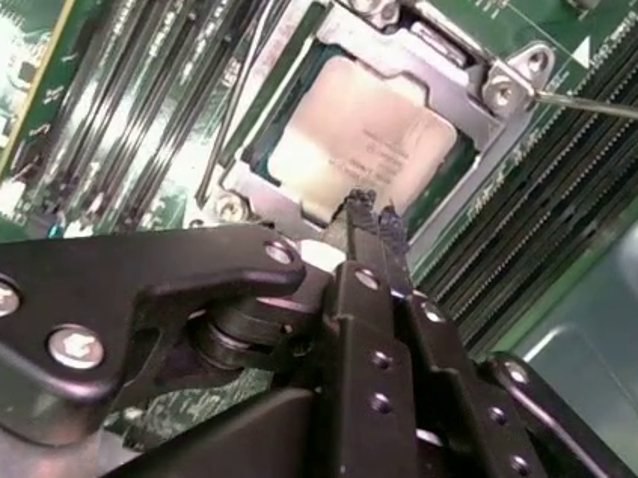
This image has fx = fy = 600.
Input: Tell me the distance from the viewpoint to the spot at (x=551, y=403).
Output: 11.1 cm
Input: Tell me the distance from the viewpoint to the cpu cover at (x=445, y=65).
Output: 16.3 cm
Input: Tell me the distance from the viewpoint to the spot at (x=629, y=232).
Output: 19.5 cm
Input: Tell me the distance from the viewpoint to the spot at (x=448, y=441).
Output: 9.1 cm
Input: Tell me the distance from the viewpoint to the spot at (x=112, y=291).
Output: 8.1 cm
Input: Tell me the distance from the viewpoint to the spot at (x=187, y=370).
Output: 10.4 cm
